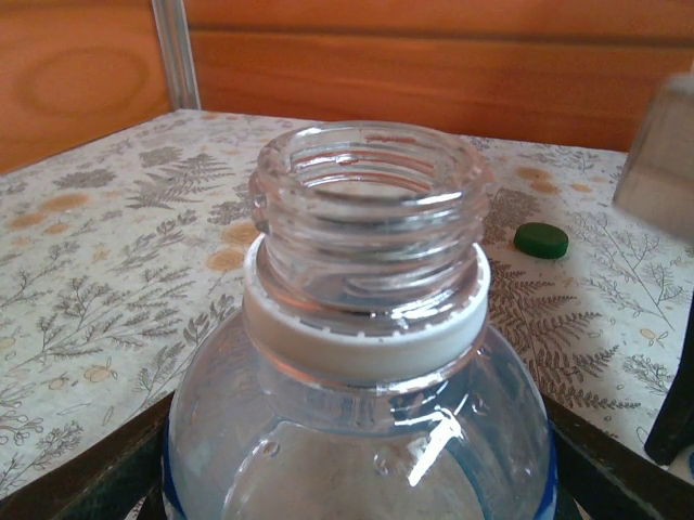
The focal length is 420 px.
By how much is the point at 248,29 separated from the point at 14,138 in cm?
36.5

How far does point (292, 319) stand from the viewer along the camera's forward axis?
8.3 cm

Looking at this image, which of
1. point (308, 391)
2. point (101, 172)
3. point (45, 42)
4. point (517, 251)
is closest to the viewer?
point (308, 391)

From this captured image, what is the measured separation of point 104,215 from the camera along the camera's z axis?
37.9 cm

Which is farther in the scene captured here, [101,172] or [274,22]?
[274,22]

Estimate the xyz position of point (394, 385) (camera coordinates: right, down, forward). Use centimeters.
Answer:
(0.9, 2.4, 8.0)

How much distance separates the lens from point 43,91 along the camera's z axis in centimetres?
53.5

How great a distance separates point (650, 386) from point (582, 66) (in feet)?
1.602

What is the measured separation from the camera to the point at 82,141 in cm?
59.9

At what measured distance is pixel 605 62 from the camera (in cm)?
54.6

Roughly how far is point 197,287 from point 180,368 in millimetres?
75

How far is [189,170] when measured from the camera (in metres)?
0.471

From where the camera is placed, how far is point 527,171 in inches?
18.87

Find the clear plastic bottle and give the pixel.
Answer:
(363, 356)

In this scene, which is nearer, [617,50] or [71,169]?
[71,169]

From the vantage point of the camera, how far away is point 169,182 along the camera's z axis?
0.444 m

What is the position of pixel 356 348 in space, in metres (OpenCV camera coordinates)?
(0.002, 0.017, 0.079)

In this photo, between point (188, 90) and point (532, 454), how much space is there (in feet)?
2.622
